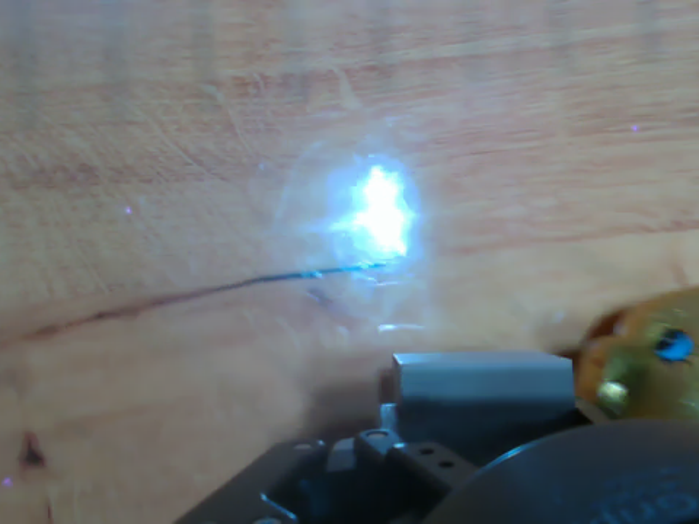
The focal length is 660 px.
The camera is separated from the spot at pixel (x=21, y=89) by 337mm.
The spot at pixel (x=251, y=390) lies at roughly 330mm from the camera.
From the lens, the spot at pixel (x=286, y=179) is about 335mm away.
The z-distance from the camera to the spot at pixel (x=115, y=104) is 337mm.
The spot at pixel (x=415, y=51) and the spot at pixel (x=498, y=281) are 125mm apart.
